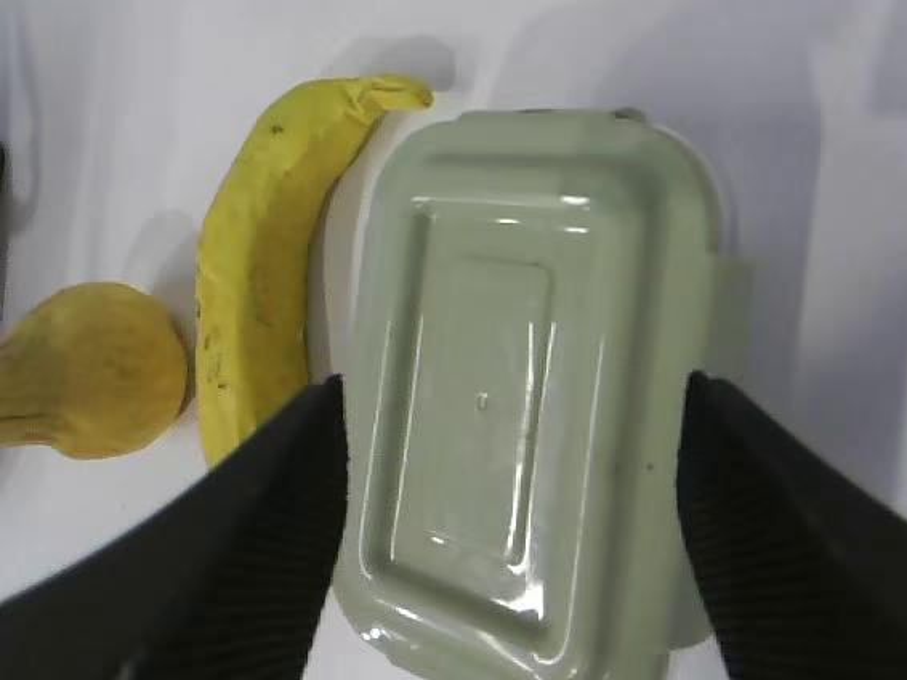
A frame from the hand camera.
Query: How far forward, along the gripper's axis, is the lunch box at 529,297 from the tips of the jaws? A rough figure will do.
Result: ~0.06 meters.
Query: Are you pointing at the lunch box at 529,297 closely enough that the miss is under 0.025 meters? (Y/N)
Result: Y.
